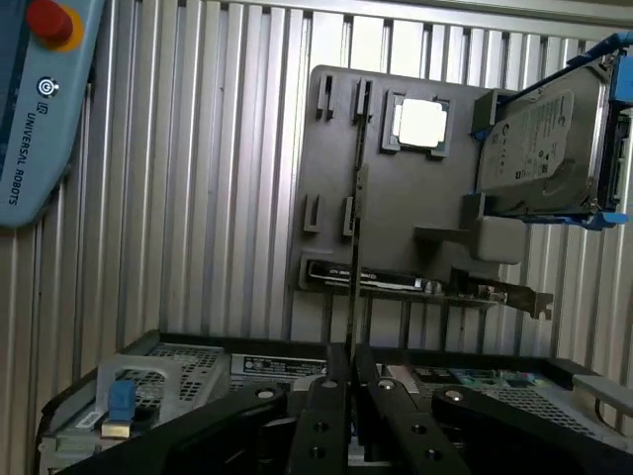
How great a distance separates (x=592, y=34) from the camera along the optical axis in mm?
393

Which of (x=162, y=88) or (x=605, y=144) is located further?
(x=162, y=88)

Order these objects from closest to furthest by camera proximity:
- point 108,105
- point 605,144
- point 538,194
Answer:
point 605,144
point 538,194
point 108,105

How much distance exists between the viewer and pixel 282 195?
0.381 meters

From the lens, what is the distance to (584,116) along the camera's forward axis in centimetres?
24.6

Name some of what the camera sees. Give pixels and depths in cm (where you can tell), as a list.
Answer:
- hard drive (539, 148): 28.7 cm
- ram (353, 248)
- blue-grey pendant (40, 110): 32.6 cm

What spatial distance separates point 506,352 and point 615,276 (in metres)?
0.143

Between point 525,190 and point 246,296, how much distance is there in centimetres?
26.1

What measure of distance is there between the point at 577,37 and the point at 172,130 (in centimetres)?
41.7

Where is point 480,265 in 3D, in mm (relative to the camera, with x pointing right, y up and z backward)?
(164, -23, -386)

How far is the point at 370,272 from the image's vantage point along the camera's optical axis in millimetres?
308

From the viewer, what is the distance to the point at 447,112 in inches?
14.48

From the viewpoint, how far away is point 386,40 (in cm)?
38.4

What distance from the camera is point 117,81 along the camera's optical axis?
36.9 centimetres

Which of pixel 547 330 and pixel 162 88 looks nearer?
pixel 162 88

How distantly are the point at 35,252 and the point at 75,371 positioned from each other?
120 mm

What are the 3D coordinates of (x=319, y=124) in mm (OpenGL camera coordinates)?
(4, 113, -373)

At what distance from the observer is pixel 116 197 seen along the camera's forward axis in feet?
1.217
